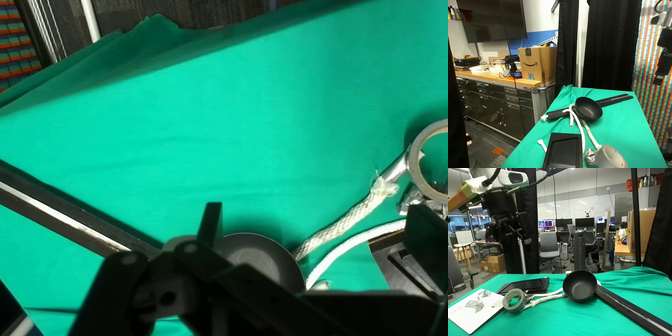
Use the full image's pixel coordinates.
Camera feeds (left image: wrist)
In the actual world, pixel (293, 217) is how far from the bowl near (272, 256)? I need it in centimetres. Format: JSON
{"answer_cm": 6.7}
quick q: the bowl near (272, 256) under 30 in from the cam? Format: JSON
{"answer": true}
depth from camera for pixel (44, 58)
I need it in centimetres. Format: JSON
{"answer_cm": 128.2}
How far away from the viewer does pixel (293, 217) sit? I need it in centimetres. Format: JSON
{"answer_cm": 51.3}
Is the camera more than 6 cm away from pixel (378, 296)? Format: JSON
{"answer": true}
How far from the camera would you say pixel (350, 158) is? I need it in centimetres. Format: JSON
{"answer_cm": 45.9}
